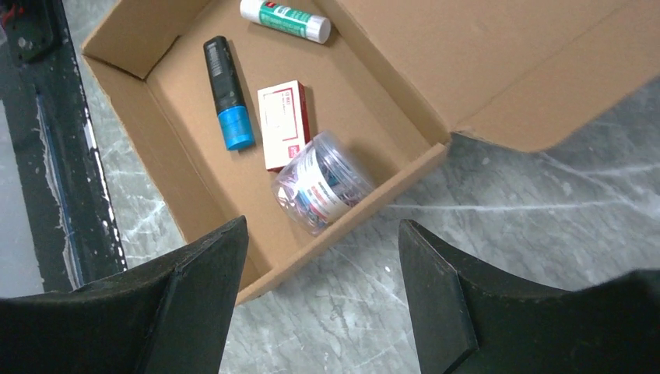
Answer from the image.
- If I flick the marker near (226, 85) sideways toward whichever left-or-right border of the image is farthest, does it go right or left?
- Right
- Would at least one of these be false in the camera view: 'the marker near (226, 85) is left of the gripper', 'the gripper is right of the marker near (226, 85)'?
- No
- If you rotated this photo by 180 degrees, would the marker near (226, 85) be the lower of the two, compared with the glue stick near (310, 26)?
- No
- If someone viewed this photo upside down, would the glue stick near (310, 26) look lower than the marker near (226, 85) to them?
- Yes
